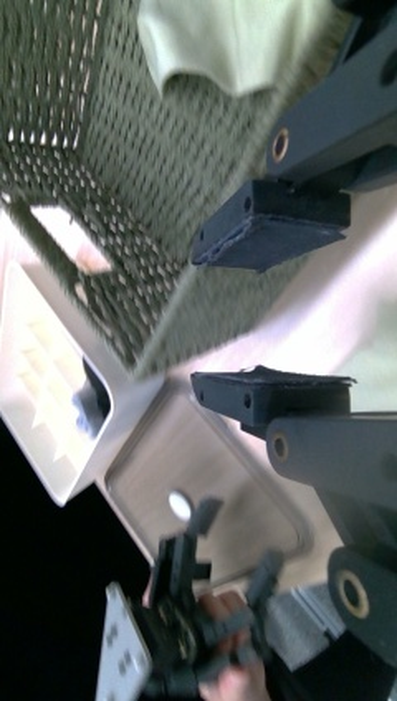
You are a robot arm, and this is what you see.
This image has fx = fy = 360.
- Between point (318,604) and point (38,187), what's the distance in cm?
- 151 cm
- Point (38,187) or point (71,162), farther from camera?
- point (71,162)
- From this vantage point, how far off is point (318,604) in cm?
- 125 cm
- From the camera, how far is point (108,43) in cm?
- 29 cm
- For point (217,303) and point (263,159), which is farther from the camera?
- point (217,303)
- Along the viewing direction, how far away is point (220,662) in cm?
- 26 cm
